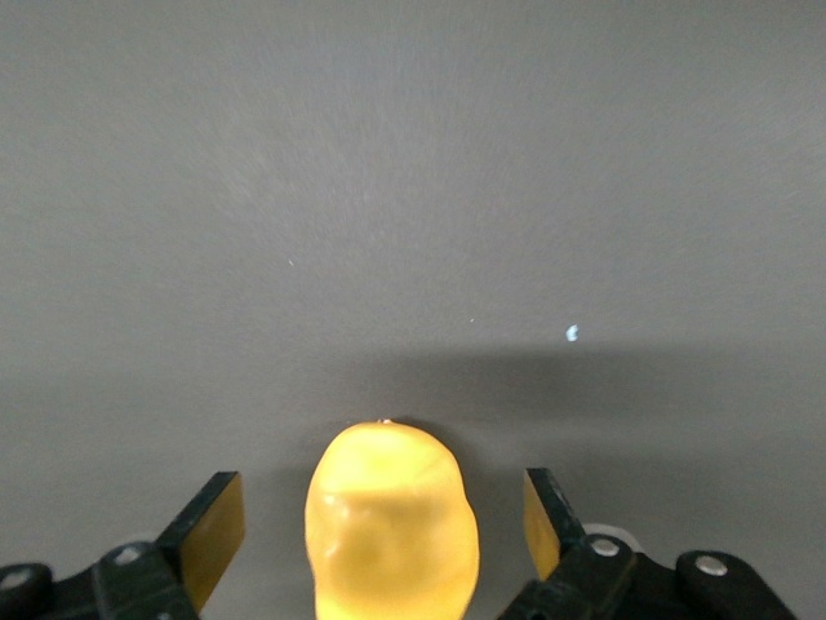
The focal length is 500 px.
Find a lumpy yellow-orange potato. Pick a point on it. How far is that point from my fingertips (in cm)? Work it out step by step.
Where the fingertips would meet: at (385, 504), depth ≈ 16.4 cm
Lumpy yellow-orange potato: at (391, 523), depth ≈ 17.1 cm
Ahead = object depth - fingertip depth = 17.1 - 16.4 = 0.7 cm
Right of the fingertips ≈ 0.2 cm
Down from the fingertips ≈ 0.9 cm
Distance = √(ahead² + right² + down²) = √(0.7² + 0.2² + 0.9²) = 1.2 cm
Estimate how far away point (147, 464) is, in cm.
22.5
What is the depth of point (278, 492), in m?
0.224
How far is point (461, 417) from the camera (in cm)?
21.8
